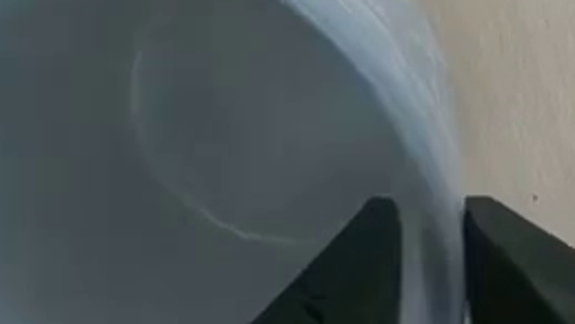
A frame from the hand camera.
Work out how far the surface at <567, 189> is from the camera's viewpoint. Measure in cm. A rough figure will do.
34 cm
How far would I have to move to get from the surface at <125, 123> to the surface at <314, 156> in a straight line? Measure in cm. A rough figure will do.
5 cm
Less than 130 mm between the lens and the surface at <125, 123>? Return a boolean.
false
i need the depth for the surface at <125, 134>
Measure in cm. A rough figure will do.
18 cm
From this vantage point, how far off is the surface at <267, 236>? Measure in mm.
191 mm
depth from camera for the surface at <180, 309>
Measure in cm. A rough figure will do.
18 cm
